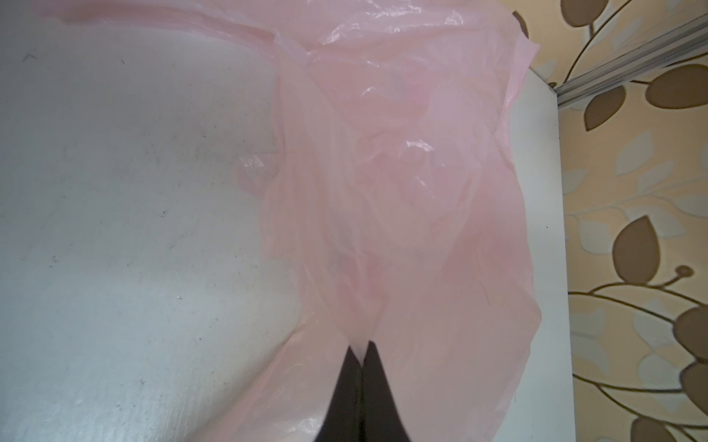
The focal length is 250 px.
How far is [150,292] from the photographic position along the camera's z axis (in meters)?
0.16

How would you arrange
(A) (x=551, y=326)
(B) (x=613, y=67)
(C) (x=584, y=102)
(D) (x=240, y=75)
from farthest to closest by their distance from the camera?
1. (C) (x=584, y=102)
2. (B) (x=613, y=67)
3. (A) (x=551, y=326)
4. (D) (x=240, y=75)

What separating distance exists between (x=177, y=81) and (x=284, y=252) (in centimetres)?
14.2

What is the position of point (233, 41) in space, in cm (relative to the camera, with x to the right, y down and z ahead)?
(-10.7, -13.5, 20.4)

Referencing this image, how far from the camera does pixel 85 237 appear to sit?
0.15m

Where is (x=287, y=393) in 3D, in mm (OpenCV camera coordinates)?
(-57, 128, 189)

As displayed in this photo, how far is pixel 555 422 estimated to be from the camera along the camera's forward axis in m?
0.37

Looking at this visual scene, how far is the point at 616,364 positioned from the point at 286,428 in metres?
0.55

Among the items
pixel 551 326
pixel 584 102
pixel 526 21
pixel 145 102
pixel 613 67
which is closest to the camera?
pixel 145 102

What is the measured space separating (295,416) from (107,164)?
0.21m

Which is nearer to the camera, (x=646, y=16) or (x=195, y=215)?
(x=195, y=215)

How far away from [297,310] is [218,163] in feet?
0.41

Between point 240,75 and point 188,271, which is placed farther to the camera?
point 240,75

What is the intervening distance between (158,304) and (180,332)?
2.2cm

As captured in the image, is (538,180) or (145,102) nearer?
(145,102)

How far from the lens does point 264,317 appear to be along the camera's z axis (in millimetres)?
190

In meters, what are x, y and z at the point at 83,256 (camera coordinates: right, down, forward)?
(-0.165, 0.023, 0.146)

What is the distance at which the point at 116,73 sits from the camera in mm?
164

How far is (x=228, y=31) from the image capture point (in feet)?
0.67

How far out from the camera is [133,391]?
149 mm

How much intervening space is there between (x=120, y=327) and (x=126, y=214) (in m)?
0.07

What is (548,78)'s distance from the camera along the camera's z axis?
53.0 cm

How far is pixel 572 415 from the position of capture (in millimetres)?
391
